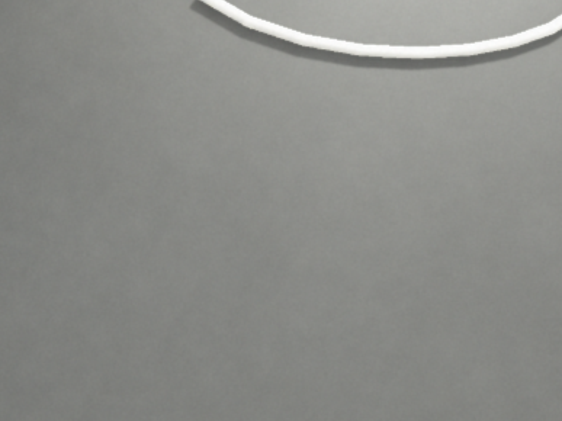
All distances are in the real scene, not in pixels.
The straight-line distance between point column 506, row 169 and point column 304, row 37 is 5.1 inches.
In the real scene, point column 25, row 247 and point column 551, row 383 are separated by 11.0 inches, point to point.
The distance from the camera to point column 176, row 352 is 16.7 inches.
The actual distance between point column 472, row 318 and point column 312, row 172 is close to 4.4 inches.
